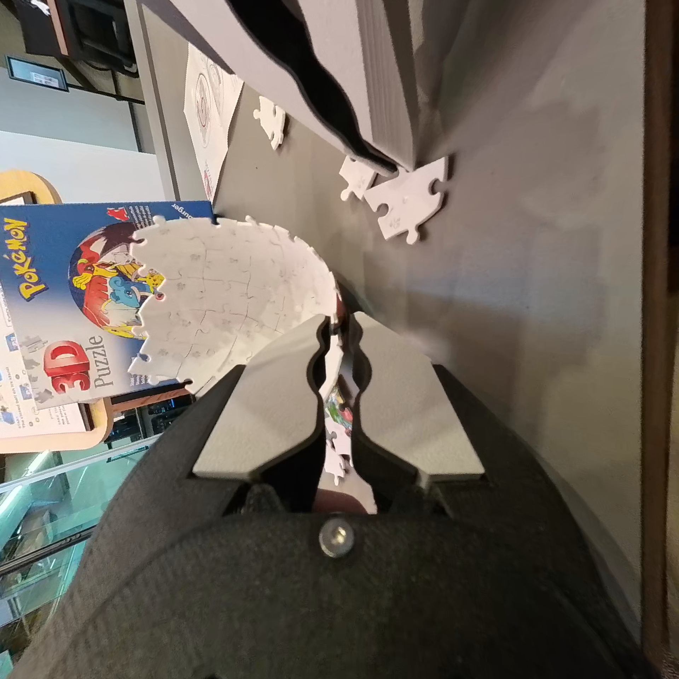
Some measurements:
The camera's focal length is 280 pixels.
What's the additional depth of the blue puzzle box at 73,301 compared with the half-built puzzle ball at 235,301?
Options: 0.156 metres | 0.101 metres | 0.066 metres | 0.239 metres
0.101 metres
does the camera sit more than 0.23 metres from the grey table at 514,330
Options: Yes | No
No
How far is the surface at 499,199 away from the grey table at 514,330?
Options: 0.029 metres | 0.020 metres | 0.043 metres
0.043 metres
From the camera's point of view, how much farther is the surface at 499,199 than the surface at 639,237?
Options: 0.052 metres | 0.035 metres | 0.077 metres | 0.023 metres
0.023 metres
Is it the case that the surface at 167,292 lies farther from the camera than the surface at 359,616?
Options: Yes | No
Yes
